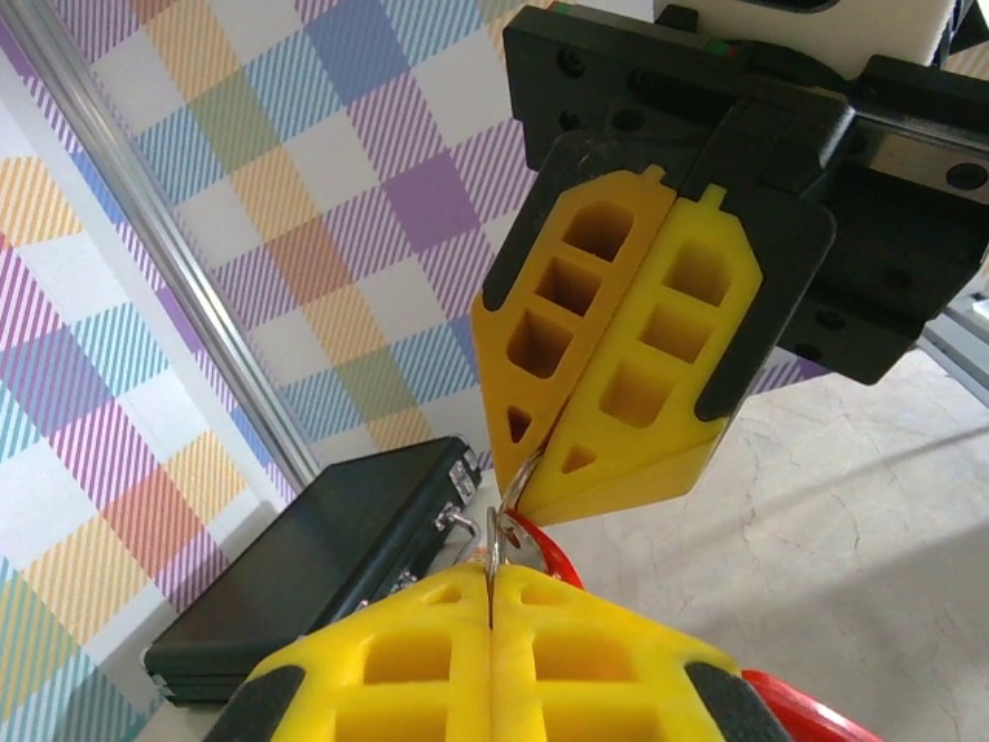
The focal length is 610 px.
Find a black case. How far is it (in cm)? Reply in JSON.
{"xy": [309, 572], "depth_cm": 50.6}
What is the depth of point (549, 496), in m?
0.10
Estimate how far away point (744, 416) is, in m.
0.56
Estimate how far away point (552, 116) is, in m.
0.14
